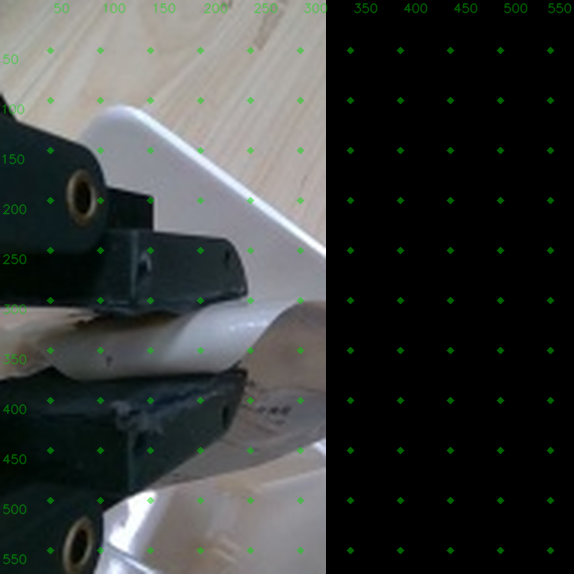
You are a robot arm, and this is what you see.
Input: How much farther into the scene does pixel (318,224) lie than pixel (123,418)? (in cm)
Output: 24.9
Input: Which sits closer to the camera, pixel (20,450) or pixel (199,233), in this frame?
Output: pixel (20,450)
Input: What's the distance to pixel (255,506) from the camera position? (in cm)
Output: 23.3
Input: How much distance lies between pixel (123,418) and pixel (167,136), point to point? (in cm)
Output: 12.1
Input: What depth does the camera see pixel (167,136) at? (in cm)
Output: 18.3
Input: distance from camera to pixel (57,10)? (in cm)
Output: 30.4
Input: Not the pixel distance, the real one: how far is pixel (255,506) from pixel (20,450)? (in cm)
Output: 17.2
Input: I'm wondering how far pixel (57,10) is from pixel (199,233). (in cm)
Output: 15.8
